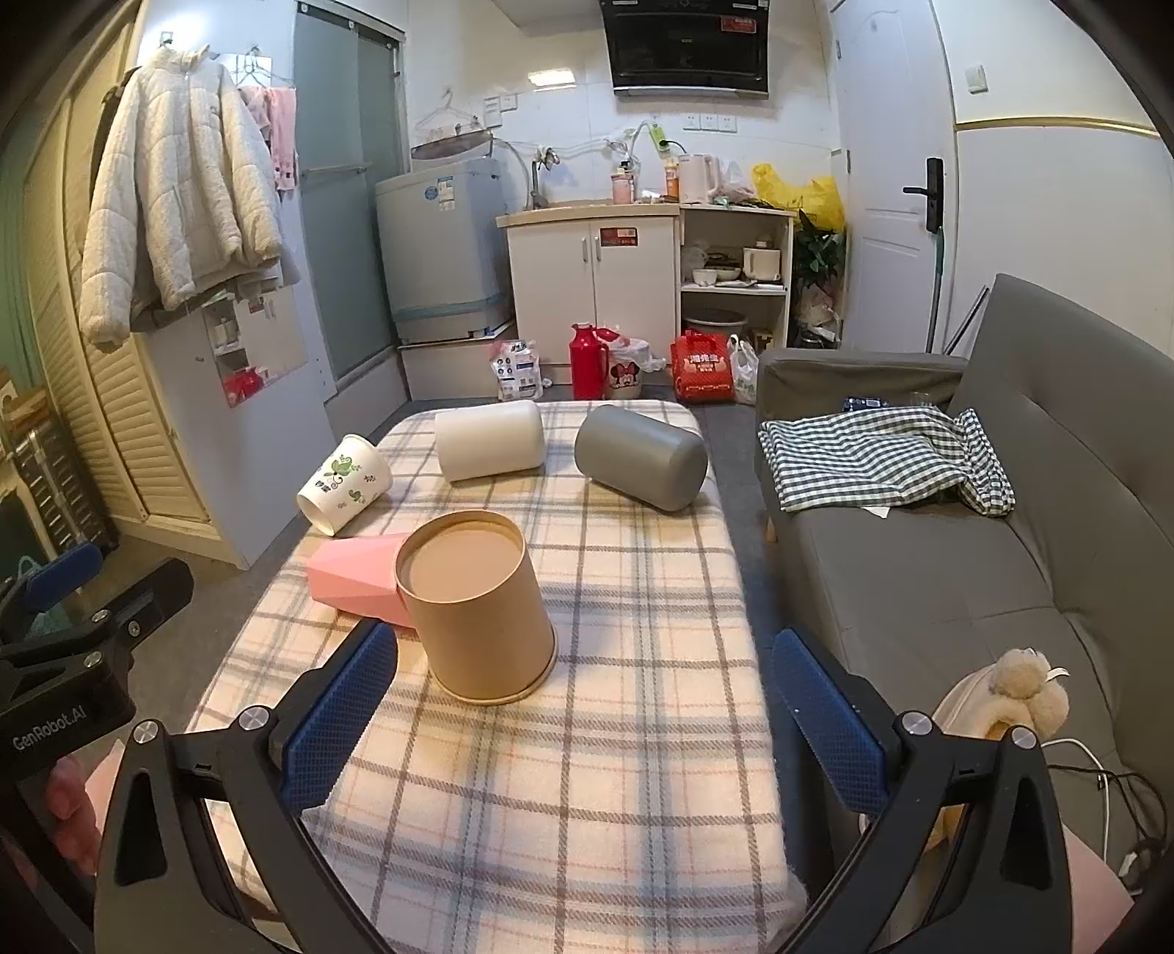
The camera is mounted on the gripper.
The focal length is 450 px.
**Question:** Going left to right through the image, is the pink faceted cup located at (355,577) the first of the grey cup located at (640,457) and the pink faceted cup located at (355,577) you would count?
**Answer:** yes

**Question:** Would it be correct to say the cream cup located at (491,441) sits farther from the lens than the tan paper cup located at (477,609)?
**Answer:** yes

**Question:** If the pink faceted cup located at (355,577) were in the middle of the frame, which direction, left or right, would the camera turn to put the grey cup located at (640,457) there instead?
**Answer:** right

